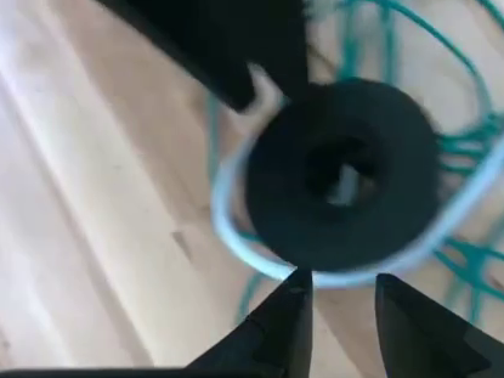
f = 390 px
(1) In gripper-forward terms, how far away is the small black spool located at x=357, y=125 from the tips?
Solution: Roughly 4.0 cm.
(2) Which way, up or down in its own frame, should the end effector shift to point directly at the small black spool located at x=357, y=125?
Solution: Up.
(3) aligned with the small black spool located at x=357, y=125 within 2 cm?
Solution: No.
